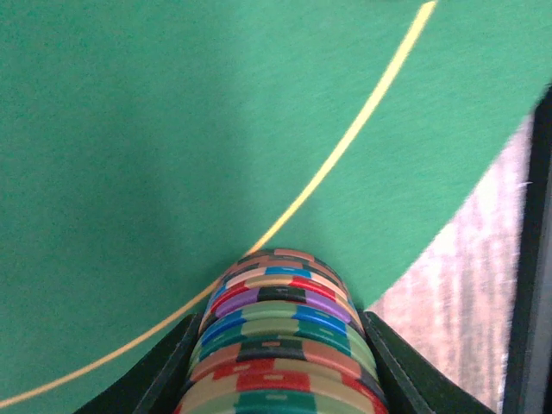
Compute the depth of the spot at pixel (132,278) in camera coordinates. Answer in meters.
0.092 m.
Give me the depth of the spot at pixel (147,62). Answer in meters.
0.076 m.
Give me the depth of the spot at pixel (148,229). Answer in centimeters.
8.8 cm.
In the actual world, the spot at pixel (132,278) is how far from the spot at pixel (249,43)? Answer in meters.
0.067 m.
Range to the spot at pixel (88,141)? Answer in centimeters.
8.1 cm.
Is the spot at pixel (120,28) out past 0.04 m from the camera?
Yes.
